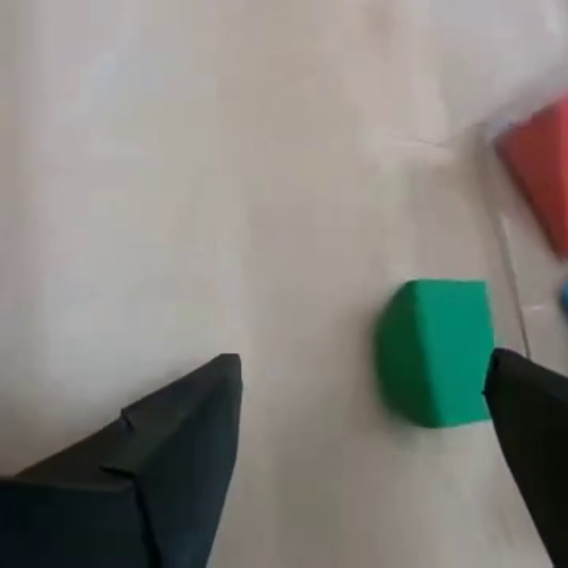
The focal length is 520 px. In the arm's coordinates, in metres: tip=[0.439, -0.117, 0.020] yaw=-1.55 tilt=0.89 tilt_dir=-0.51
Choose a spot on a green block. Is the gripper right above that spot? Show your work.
Green block: at (434, 325)
Spot straight below the gripper: (303, 394)
Gap right in the image ≈ 0.028 m
Gap up in the image ≈ 0.017 m
Image right, in the arm's axes = (cos(yaw), sin(yaw)) = (cos(-1.55), sin(-1.55)) = (0.021, -1.000)
Image up, in the arm's axes = (-sin(yaw), cos(yaw)) = (1.000, 0.021)
Move = gap right · image right + gap up · image up = 0.028 · (0.021, -1.000) + 0.017 · (1.000, 0.021) = (0.018, -0.028) m
New position = tip + move = (0.439, -0.117) + (0.018, -0.028) = (0.457, -0.145) m
Length of the move = √(0.018² + (-0.028)²) = 0.033 m
Lined up (within 0.02 m)? 0.033 ≥ 0.02, so no
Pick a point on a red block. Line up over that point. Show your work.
Red block: at (543, 149)
Spot straight below the gripper: (303, 394)
Gap right in the image ≈ 0.089 m
Gap up in the image ≈ 0.095 m
Image right, in the arm's axes = (cos(yaw), sin(yaw)) = (cos(-1.55), sin(-1.55)) = (0.021, -1.000)
Image up, in the arm's axes = (-sin(yaw), cos(yaw)) = (1.000, 0.021)
Move = gap right · image right + gap up · image up = 0.089 · (0.021, -1.000) + 0.095 · (1.000, 0.021) = (0.097, -0.087) m
New position = tip + move = (0.439, -0.117) + (0.097, -0.087) = (0.536, -0.204) m
Length of the move = √(0.097² + (-0.087)²) = 0.130 m
Lined up before the move (within 0.02 m)? 0.130 ≥ 0.02, so no
